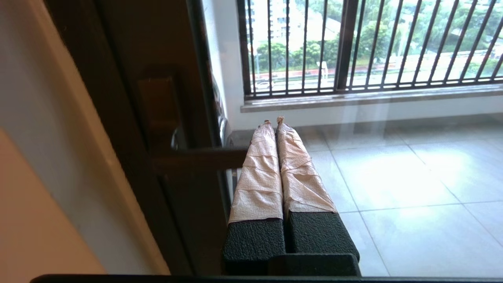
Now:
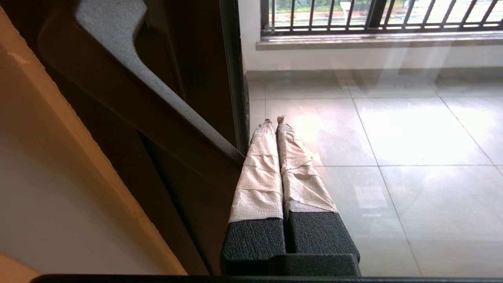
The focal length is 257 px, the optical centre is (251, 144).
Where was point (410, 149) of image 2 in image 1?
[386, 193]
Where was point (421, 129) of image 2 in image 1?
[393, 175]
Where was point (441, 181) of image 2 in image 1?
[417, 221]
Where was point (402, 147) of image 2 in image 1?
[378, 192]
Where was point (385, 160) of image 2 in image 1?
[364, 205]
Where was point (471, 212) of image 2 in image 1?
[448, 250]
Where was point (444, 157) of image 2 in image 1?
[417, 198]
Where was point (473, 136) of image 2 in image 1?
[440, 178]
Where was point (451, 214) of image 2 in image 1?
[430, 253]
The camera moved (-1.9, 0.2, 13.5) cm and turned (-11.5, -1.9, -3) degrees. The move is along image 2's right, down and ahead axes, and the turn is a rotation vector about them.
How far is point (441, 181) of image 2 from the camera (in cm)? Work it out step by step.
In image 1: (417, 221)
Lens distortion: small
Corrected for the turn = (417, 221) rotated by (11.5, 1.9, 3) degrees = (419, 177)
Parallax in x = 419 - 441 = -22 px
Pixels from centre = 419 - 251 = 168 px
Depth = (focal length × move right - pixels from centre × move ahead) / parallax = (257 × (-1.9) - 168 × 13.5) / (-22) = (-488.3 - 2268) / (-22) = -2756.3 / (-22) = 125.3 cm
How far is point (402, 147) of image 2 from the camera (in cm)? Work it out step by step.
In image 1: (378, 192)
Lens distortion: small
Corrected for the turn = (378, 192) rotated by (11.5, 1.9, 3) degrees = (385, 147)
Parallax in x = 385 - 402 = -17 px
Pixels from centre = 385 - 251 = 134 px
Depth = (focal length × move right - pixels from centre × move ahead) / parallax = (257 × (-1.9) - 134 × 13.5) / (-17) = (-488.3 - 1809) / (-17) = -2297.3 / (-17) = 135.1 cm
